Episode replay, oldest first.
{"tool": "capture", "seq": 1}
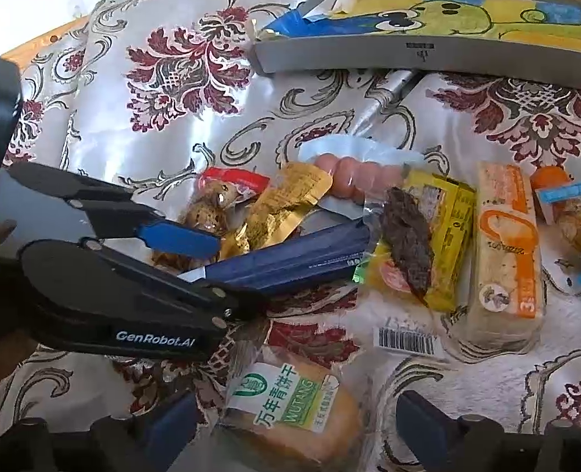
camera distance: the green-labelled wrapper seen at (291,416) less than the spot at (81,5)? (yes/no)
yes
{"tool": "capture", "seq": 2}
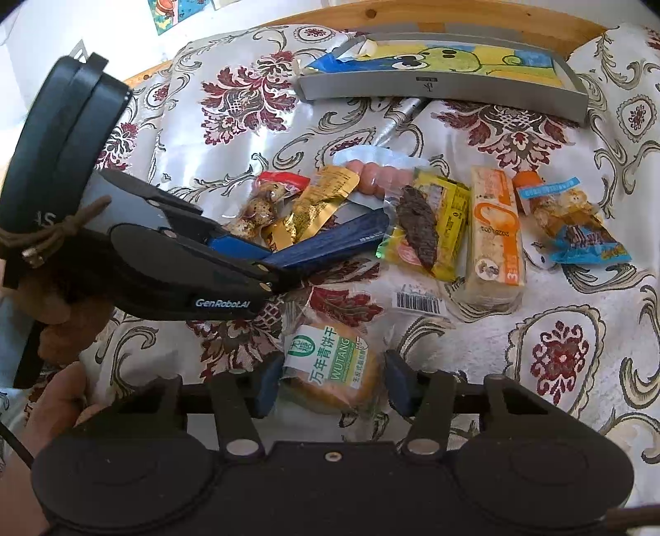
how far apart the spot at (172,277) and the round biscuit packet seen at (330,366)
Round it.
I'd say 8 cm.
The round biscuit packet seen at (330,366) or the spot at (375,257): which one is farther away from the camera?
Looks like the spot at (375,257).
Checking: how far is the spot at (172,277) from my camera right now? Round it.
I'd estimate 10 cm.
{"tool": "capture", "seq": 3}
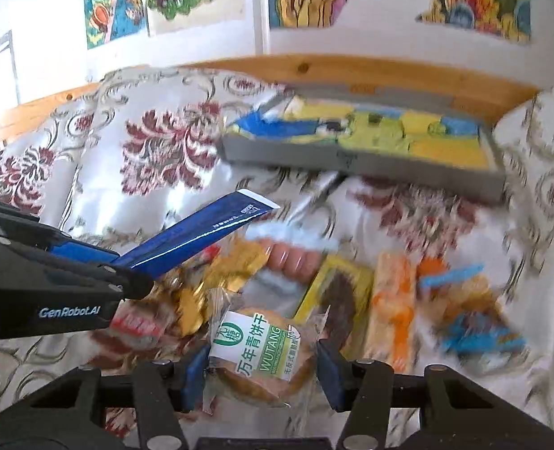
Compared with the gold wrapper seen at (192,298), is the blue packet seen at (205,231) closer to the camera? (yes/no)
yes
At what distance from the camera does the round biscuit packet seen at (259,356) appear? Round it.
12 cm from the camera.
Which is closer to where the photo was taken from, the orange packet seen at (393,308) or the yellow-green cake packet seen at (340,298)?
The orange packet, by the look of it.
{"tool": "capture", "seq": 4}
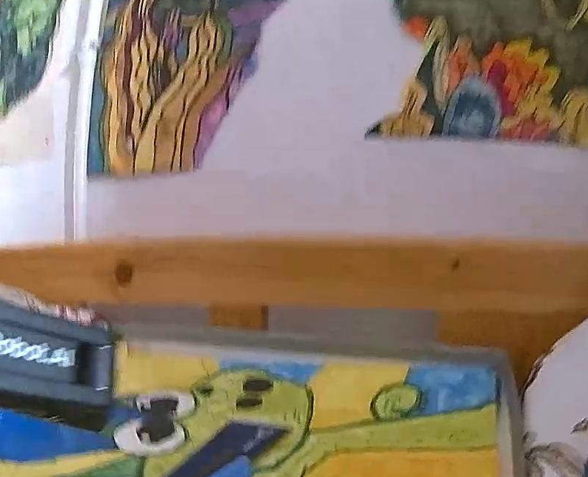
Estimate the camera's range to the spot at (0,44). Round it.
Maybe 59 cm.
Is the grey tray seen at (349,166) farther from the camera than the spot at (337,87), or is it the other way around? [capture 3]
The spot at (337,87) is farther.
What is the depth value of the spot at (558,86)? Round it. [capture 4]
Roughly 45 cm from the viewpoint.
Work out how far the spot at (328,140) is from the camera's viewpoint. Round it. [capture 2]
33 cm or so.
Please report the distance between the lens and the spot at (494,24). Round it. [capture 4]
Somewhere near 46 cm.
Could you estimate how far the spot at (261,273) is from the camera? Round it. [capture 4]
Maybe 45 cm.
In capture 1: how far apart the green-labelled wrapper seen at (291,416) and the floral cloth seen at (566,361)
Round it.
Roughly 12 cm in a straight line.
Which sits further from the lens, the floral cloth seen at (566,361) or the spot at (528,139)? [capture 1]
The spot at (528,139) is deeper.
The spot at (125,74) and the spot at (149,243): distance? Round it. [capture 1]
That's roughly 26 cm.
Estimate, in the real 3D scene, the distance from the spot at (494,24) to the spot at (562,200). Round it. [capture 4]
About 18 cm, straight-line.
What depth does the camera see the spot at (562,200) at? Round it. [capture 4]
45 cm from the camera.
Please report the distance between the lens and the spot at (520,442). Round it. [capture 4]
Maybe 27 cm.
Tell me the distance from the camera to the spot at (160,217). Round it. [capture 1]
Roughly 23 cm.
